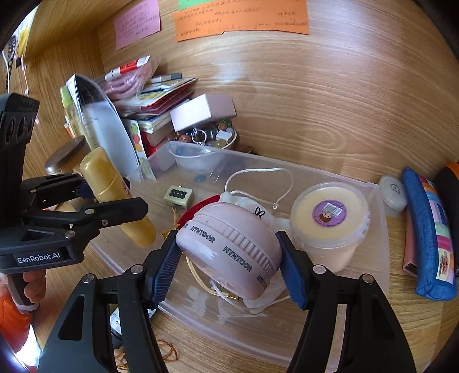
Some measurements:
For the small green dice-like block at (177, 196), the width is 2.7 cm.
